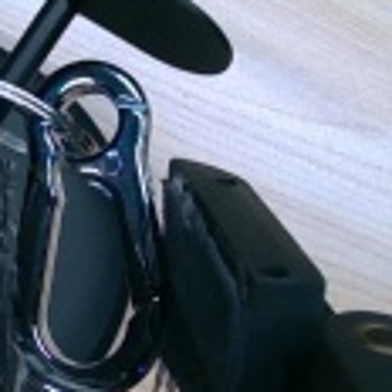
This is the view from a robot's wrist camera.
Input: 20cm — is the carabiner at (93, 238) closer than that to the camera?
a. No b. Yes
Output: a. No
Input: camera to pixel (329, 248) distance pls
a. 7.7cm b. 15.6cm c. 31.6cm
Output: c. 31.6cm
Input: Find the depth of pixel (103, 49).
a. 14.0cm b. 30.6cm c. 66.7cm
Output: b. 30.6cm
